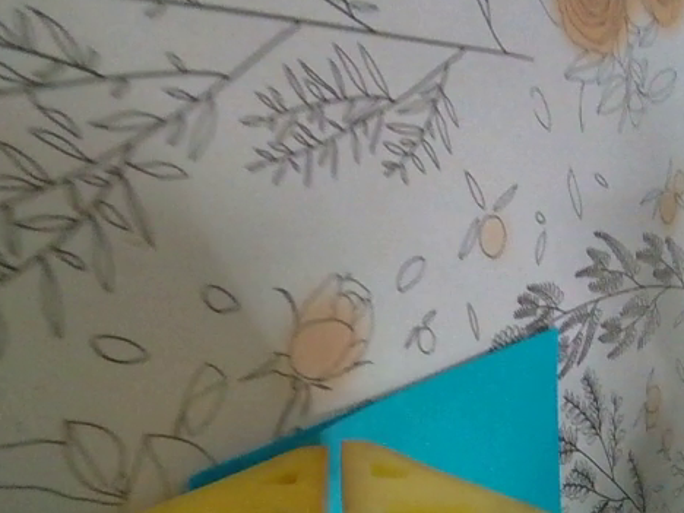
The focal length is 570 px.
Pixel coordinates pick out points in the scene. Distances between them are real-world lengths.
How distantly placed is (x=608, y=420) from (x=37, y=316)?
5.97 inches

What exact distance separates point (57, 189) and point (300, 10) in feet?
0.15

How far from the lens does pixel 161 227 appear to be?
0.08 metres

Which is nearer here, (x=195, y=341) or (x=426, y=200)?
(x=195, y=341)

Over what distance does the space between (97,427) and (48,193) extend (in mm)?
30

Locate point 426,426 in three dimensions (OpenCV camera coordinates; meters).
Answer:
(0.016, 0.033, 0.112)

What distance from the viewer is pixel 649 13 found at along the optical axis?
16.6cm

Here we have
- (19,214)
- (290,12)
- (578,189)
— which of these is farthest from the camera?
(578,189)

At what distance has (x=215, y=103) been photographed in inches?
3.19

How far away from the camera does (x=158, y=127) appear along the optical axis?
0.249ft

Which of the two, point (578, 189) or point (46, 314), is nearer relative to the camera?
point (46, 314)

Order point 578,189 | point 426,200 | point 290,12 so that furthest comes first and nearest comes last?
point 578,189 → point 426,200 → point 290,12

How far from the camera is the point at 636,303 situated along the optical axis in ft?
0.55

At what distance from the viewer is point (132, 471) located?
2.98 inches

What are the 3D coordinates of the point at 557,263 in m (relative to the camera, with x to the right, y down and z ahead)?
(0.053, 0.002, 0.140)

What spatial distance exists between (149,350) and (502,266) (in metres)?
0.08

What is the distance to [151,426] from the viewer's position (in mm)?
77

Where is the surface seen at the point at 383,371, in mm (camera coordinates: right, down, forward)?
(8, 21, 105)

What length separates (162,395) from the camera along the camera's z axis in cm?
7.8

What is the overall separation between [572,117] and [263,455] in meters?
0.11

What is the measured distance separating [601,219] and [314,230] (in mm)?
95

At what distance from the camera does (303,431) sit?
94 millimetres

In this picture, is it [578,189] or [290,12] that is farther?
[578,189]
